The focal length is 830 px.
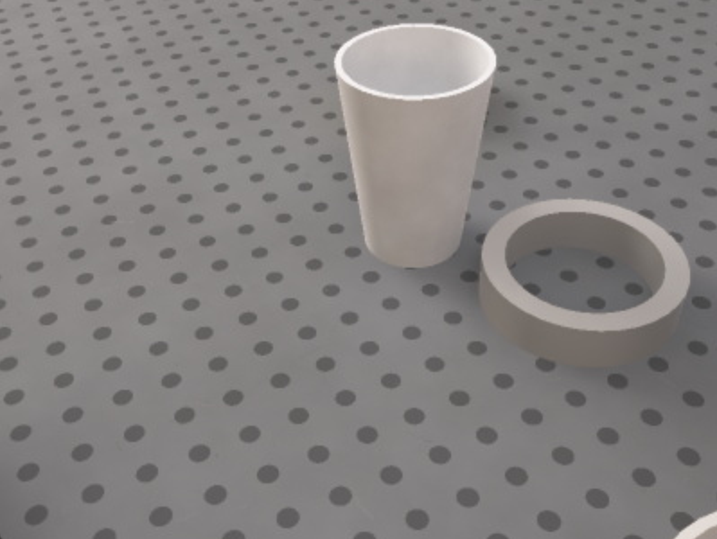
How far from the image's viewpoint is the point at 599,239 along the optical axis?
442mm

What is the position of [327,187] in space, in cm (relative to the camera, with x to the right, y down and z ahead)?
(-1.8, -4.9, 49.9)

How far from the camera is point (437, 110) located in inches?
14.48

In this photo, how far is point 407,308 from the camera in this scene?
0.419 m

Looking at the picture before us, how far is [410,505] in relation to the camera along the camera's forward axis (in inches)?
13.13

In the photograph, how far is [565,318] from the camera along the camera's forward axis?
376 mm

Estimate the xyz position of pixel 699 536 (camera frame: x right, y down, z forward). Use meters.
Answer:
(0.083, 0.065, 0.203)

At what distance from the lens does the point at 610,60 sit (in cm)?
60.7

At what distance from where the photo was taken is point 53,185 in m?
0.511

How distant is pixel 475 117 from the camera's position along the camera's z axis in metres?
0.385

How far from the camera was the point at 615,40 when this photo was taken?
631 millimetres
